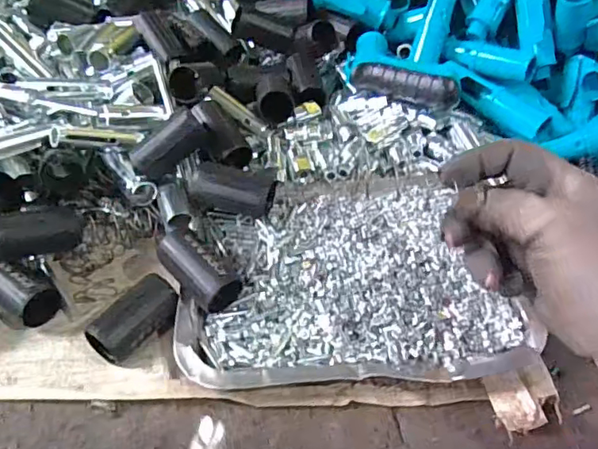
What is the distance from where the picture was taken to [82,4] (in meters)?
0.630

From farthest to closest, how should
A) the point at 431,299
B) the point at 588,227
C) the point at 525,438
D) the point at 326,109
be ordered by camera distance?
the point at 326,109 > the point at 431,299 > the point at 525,438 > the point at 588,227

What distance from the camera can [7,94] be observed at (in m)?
0.453

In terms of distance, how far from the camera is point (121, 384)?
0.369 m

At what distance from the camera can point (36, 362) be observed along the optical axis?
386 mm

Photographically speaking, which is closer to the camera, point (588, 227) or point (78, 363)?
point (588, 227)

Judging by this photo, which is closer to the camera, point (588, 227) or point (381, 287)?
point (588, 227)

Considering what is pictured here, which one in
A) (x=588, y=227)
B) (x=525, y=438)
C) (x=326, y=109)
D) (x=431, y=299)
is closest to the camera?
(x=588, y=227)

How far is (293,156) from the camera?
19.69 inches

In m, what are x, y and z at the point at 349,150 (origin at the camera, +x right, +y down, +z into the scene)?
(0.046, -0.068, 0.511)

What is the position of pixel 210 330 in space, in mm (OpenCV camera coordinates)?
(-62, 74, 390)

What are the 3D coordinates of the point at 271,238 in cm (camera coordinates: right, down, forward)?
(-2.2, 1.1, 44.4)

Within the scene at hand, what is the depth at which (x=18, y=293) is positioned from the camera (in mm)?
387

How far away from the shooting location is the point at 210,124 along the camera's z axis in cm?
47.9

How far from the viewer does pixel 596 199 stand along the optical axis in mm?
292

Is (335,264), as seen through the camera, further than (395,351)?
Yes

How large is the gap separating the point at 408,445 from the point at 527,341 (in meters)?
0.107

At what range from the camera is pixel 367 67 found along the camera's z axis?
547mm

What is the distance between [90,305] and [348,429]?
21.1 cm

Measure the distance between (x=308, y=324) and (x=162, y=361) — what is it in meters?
0.104

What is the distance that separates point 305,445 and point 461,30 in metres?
0.447

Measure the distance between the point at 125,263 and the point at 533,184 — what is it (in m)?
0.311

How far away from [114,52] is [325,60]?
9.02 inches
